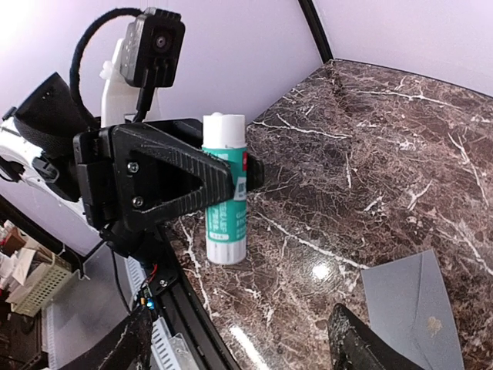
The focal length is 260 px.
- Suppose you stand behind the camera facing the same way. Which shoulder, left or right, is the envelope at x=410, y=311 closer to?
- Right
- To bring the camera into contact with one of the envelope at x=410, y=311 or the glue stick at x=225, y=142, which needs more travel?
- The envelope
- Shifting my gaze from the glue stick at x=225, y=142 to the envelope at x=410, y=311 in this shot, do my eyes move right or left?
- Right
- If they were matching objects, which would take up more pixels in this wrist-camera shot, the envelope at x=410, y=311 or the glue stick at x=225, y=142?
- The glue stick
